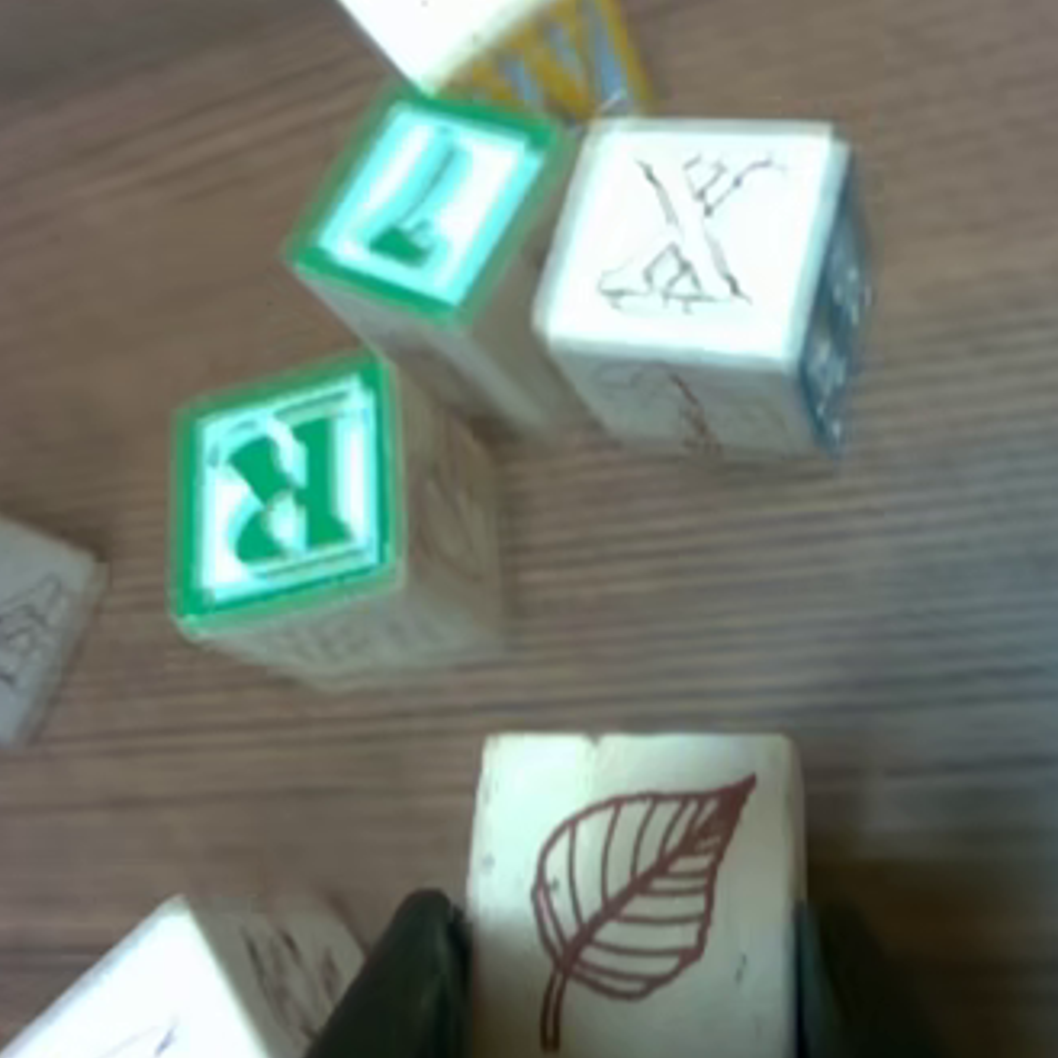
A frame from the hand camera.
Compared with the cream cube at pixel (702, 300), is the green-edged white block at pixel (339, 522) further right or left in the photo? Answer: left
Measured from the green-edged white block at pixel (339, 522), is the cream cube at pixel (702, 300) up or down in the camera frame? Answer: up
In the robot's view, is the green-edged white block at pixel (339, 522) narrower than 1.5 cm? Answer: no
